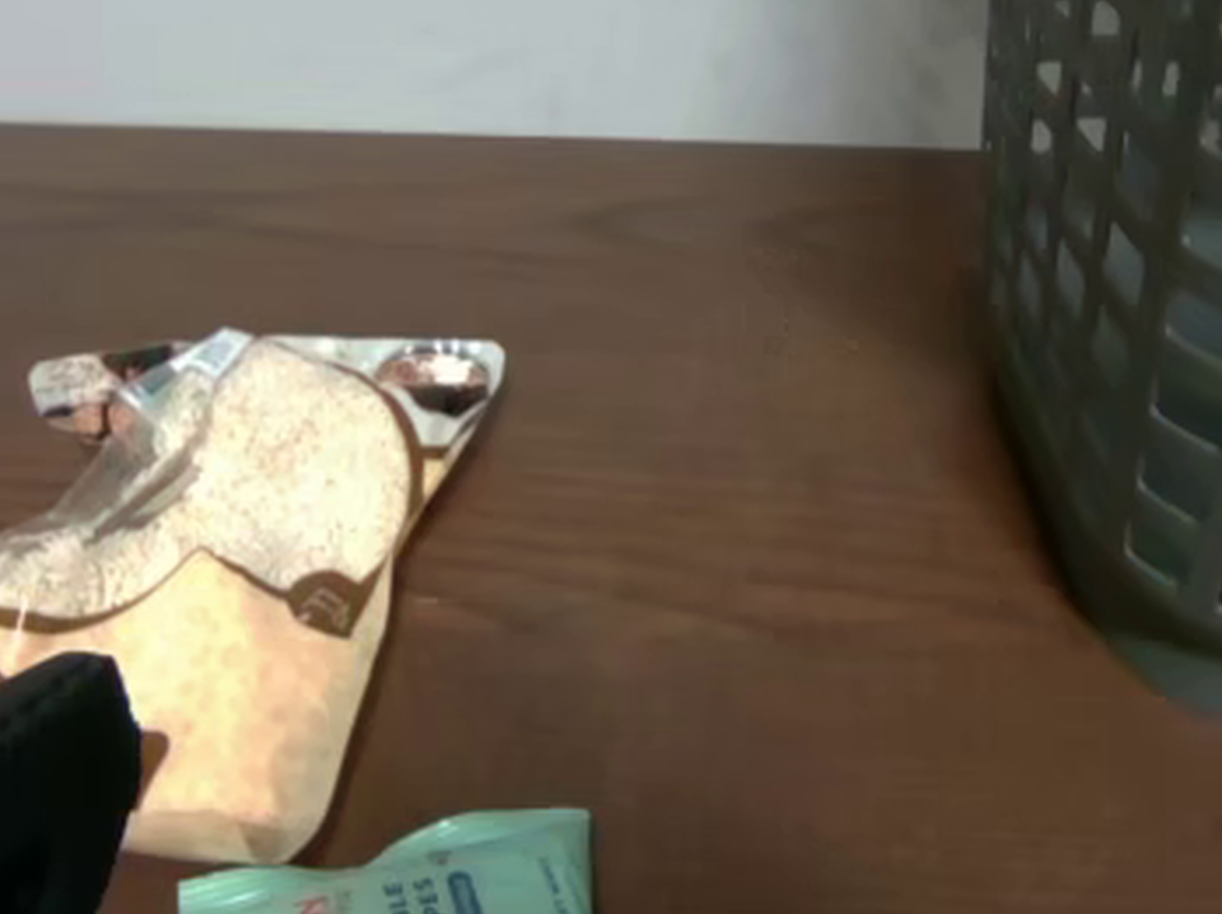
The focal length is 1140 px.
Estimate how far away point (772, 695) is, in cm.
30.7
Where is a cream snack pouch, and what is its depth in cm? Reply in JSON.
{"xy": [197, 569], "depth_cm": 30.9}
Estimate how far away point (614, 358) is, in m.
0.440
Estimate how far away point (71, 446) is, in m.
0.388
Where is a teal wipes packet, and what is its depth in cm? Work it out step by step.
Position in the image: (477, 884)
Opposite edges: (190, 878), (586, 878)
Span in the image = 586 - 190 = 396 px
Real span ≈ 8.1 cm
Distance from the camera = focal length * real span / span in the image = 1140 * 8.1 / 396 = 23.3 cm
